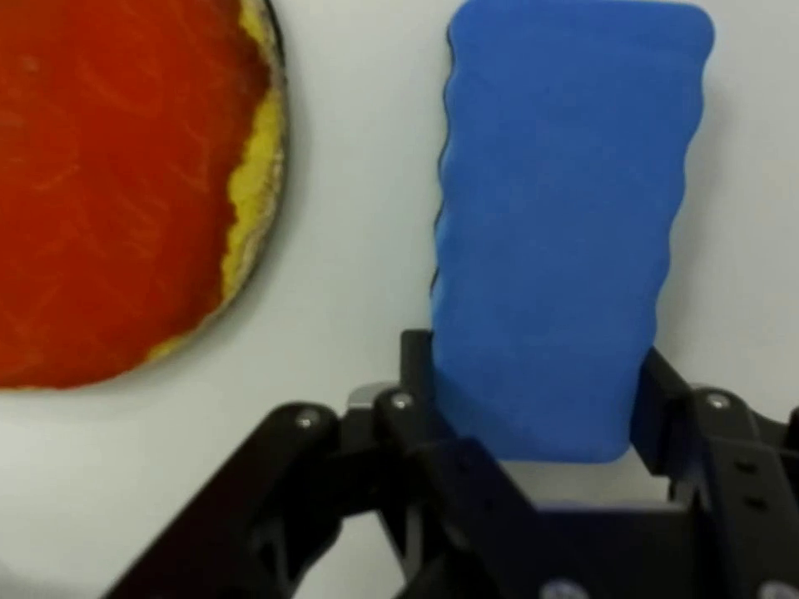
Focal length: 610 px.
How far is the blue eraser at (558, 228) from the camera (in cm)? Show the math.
Actual span ~ 5.2 cm
Endpoints: (438, 220), (669, 237)
Span in pixels = sqrt((669 - 438)**2 + (237 - 220)**2) = 232 px
Distance = focal length * actual span / span in pixels = 610 * 5.2 / 232 = 13.7 cm
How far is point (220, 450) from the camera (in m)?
0.182
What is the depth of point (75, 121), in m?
0.136
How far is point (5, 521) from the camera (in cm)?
19.2
